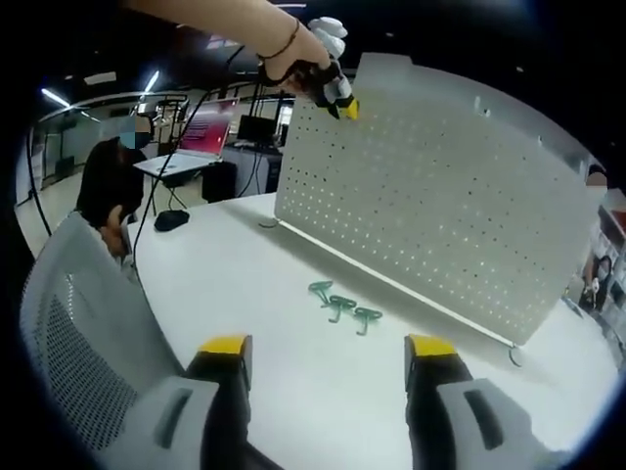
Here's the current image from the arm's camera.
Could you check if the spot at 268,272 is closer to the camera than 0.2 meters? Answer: no
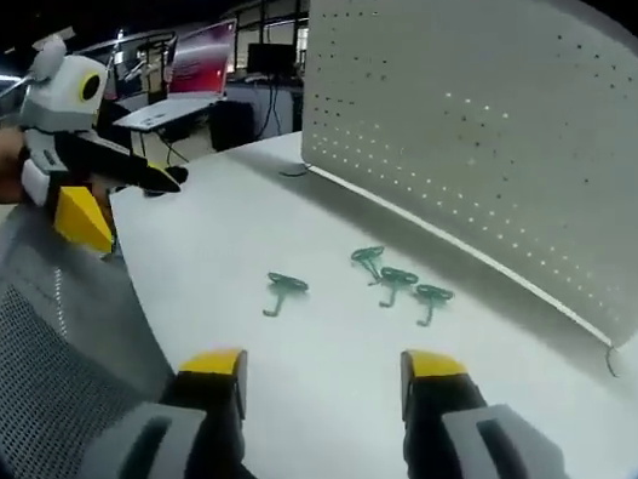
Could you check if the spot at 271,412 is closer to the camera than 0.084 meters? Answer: no
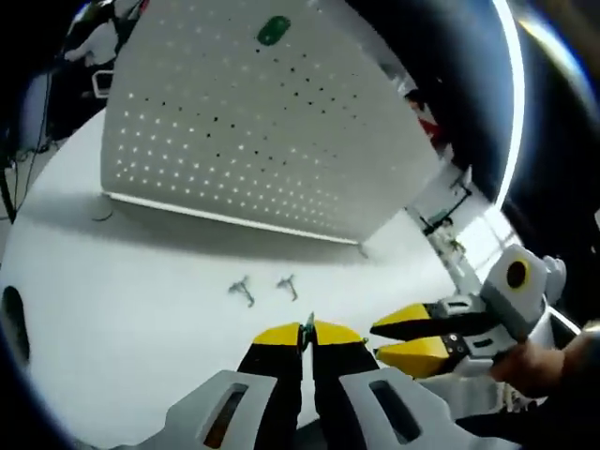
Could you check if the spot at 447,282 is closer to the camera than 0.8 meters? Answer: no
